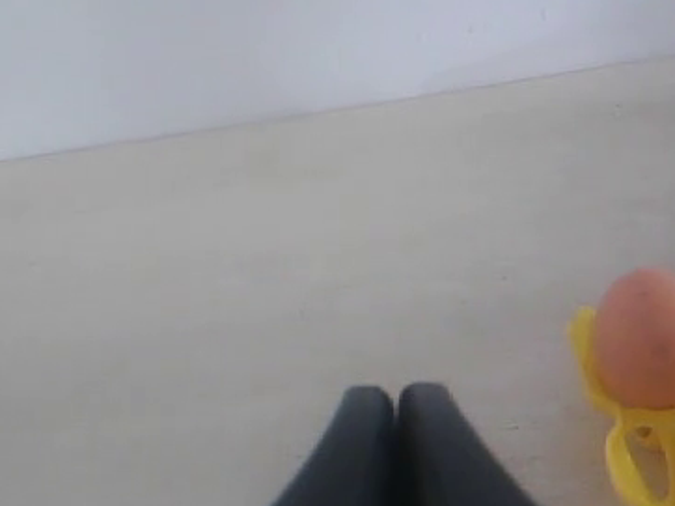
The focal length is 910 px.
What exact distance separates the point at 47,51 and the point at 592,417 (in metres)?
0.459

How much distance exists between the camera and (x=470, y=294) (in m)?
0.463

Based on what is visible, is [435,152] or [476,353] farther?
[435,152]

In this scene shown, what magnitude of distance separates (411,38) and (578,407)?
1.180 feet

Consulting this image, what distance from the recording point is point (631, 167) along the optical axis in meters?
0.547

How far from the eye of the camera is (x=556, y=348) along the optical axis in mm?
418

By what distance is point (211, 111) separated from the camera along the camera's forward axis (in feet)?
2.241

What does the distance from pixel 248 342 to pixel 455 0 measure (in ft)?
1.044

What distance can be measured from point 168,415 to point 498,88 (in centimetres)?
37.1

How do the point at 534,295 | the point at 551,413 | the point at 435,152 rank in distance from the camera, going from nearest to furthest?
the point at 551,413, the point at 534,295, the point at 435,152

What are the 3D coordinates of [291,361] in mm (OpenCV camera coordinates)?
(-22, 52, 444)

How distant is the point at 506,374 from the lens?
408mm

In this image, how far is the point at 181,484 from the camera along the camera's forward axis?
0.391 meters

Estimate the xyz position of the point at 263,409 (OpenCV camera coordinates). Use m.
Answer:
(-0.033, 0.071, 0.420)

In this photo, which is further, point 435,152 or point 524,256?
point 435,152

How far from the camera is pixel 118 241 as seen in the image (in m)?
0.570

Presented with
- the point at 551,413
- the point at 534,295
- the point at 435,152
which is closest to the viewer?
the point at 551,413

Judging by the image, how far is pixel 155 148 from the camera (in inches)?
26.55

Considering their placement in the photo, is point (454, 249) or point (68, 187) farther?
point (68, 187)

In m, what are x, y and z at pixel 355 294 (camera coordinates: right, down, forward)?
(0.009, 0.022, 0.482)

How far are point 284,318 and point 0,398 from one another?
141mm

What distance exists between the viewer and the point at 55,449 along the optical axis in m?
0.423

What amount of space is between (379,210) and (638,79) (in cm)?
23.8
